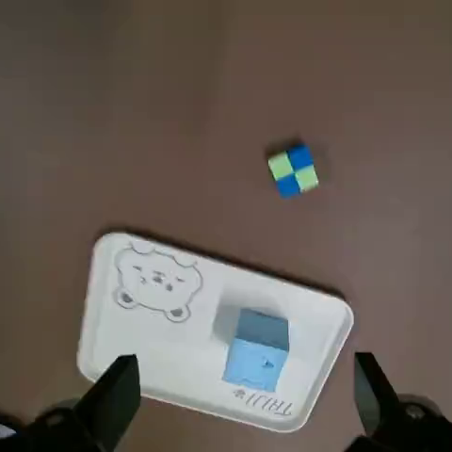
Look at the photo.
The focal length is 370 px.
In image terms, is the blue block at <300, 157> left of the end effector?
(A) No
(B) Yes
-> (A) No
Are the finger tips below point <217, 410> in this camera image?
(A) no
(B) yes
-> (A) no
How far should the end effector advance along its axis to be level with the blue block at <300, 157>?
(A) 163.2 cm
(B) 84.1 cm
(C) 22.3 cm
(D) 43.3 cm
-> (C) 22.3 cm
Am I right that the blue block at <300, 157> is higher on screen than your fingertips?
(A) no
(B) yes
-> (B) yes
